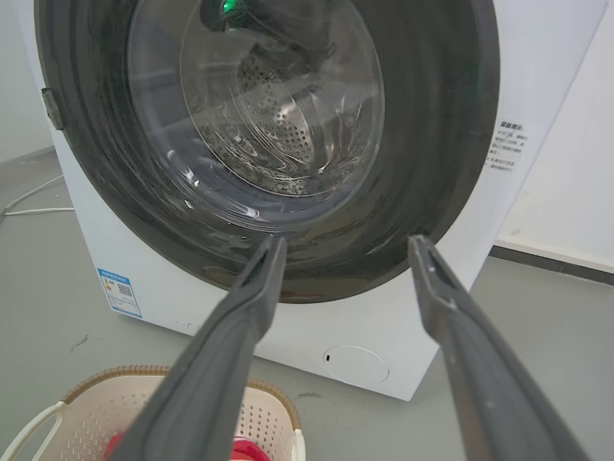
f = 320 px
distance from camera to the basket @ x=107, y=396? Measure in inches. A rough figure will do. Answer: 18
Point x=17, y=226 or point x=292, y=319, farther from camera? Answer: point x=17, y=226
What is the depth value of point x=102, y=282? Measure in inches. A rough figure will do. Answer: 25
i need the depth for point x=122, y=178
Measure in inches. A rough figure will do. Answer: 17
